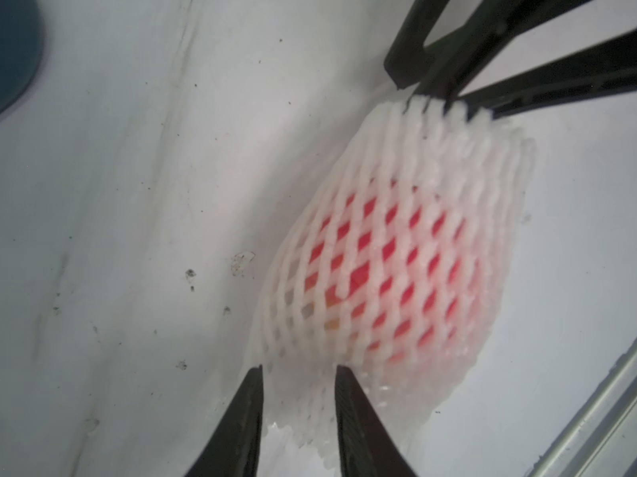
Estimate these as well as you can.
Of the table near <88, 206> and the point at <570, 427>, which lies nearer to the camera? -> the table near <88, 206>
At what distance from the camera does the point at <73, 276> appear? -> 11.2 centimeters
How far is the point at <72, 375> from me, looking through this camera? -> 11.2 centimeters
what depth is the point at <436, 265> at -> 8.6 centimeters
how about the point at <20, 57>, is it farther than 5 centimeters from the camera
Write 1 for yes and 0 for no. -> 1
